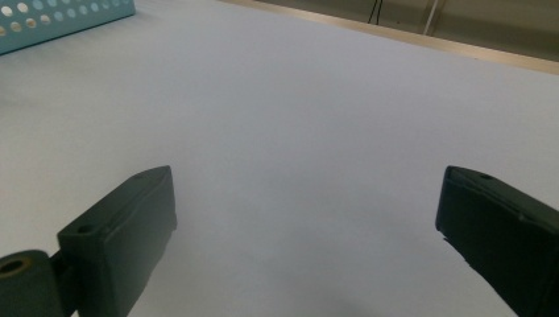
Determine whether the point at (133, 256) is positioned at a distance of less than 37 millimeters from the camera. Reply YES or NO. NO
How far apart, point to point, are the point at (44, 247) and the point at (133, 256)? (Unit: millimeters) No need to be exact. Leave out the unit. 122
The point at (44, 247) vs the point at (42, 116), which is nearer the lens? point at (44, 247)
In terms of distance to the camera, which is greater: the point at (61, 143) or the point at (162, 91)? point at (162, 91)
